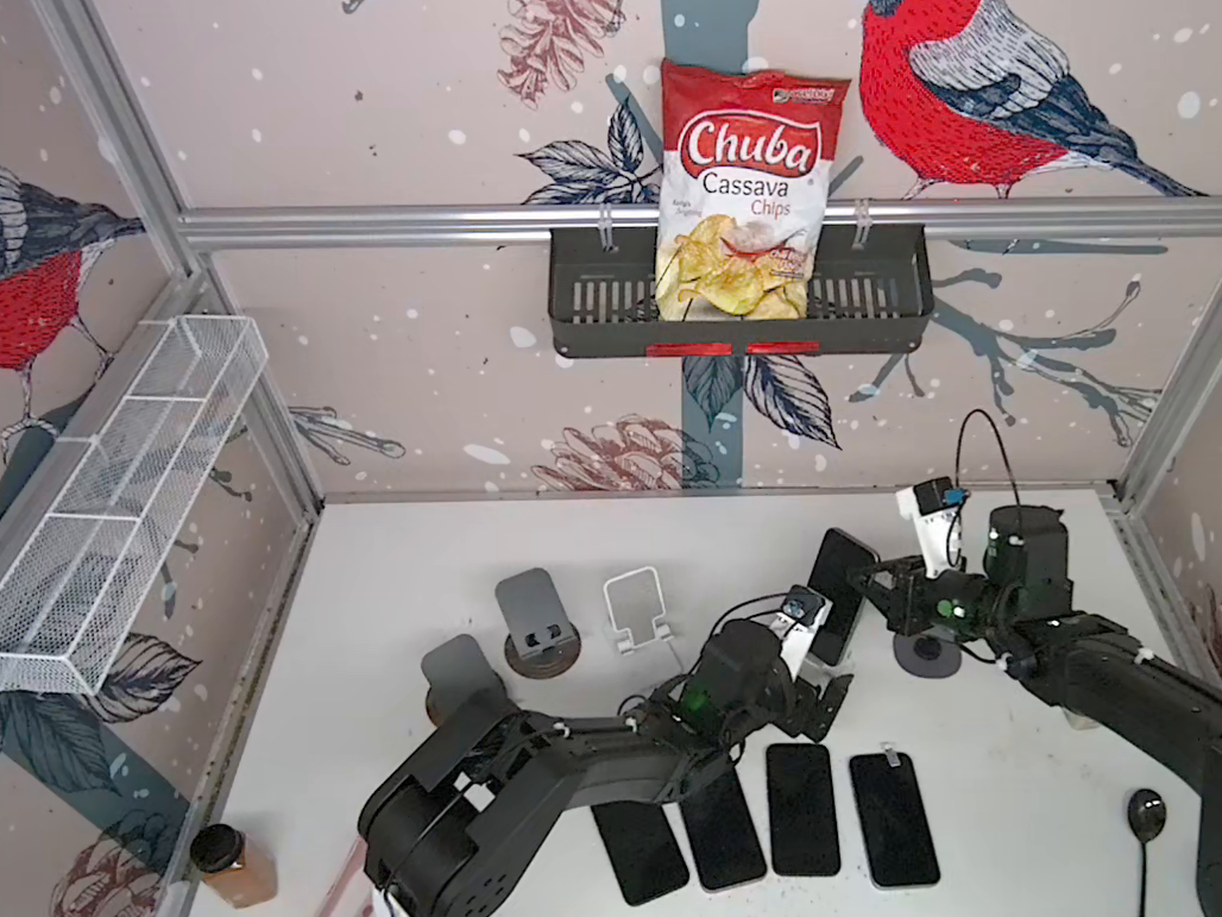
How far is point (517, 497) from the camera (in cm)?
126.2
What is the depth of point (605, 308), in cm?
95.2
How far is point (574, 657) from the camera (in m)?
1.062
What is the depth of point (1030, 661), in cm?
69.8
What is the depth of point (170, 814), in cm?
95.5
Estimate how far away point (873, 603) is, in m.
0.887
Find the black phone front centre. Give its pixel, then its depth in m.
(888, 798), 0.976 m
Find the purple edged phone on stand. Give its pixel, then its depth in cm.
(725, 848), 90.2 cm
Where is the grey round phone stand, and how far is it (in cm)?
(932, 661), 105.8 cm
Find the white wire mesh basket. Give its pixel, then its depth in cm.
(51, 611), 71.5 cm
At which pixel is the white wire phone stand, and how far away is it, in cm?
(635, 602), 99.7 cm
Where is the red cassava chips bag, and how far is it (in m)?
(736, 240), 0.880 m
